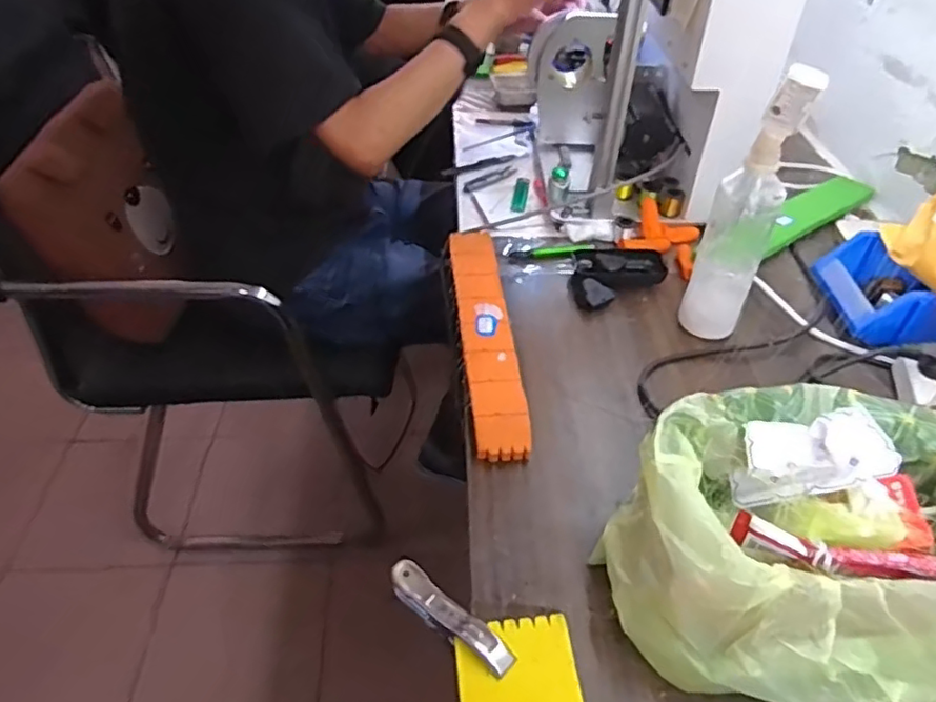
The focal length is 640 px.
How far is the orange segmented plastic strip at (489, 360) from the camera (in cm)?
70.0
